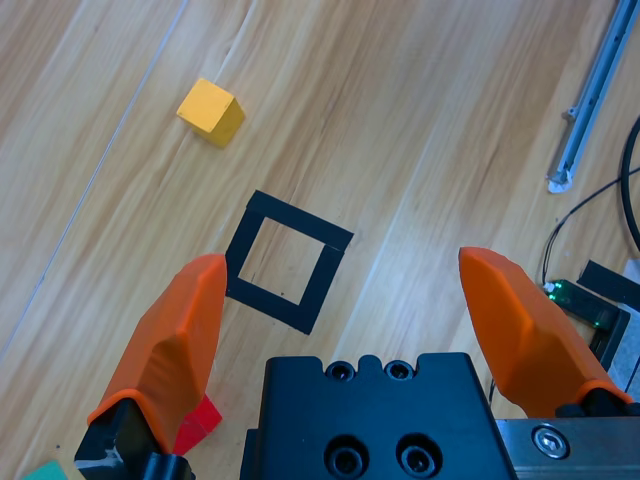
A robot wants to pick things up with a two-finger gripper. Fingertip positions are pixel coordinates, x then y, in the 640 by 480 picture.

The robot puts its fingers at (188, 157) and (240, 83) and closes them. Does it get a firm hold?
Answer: Yes

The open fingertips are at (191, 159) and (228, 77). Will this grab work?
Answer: Yes

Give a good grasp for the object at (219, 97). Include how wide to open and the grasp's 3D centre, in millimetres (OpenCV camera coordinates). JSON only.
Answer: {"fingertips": [[202, 153], [228, 86]], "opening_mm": 71, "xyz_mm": [-99, -118, 376]}

